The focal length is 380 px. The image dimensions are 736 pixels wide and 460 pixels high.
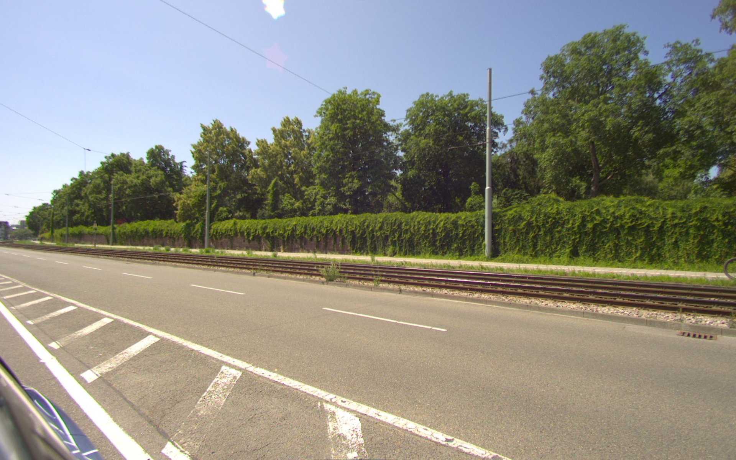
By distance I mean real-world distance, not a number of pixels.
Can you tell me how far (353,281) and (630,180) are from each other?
25059 mm

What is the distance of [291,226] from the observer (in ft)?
107

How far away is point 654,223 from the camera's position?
16557 mm

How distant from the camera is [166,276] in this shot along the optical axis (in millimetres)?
14859

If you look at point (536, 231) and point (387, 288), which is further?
point (536, 231)

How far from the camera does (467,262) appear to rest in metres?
21.0

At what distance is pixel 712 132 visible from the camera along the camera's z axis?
20.0m

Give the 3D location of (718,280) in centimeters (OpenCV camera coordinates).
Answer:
(1107, 157, 1189)

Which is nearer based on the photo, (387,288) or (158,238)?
(387,288)

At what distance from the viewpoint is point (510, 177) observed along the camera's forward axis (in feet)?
134

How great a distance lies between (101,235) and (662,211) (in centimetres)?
7620

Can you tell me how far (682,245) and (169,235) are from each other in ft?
163

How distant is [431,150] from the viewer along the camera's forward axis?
100ft

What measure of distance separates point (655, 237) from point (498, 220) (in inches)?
272

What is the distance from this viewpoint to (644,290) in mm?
10714

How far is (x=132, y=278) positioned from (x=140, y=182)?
56587 millimetres

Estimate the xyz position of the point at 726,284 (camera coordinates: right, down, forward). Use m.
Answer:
(10.91, 1.62, 11.44)

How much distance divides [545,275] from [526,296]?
5478 millimetres

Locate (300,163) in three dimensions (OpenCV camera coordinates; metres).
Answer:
(-6.96, -7.15, 43.04)

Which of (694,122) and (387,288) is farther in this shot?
(694,122)

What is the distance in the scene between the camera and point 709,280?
11929mm

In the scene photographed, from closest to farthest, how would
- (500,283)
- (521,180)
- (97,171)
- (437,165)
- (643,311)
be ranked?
1. (643,311)
2. (500,283)
3. (437,165)
4. (521,180)
5. (97,171)

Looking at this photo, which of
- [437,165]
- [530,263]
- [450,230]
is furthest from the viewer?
[437,165]
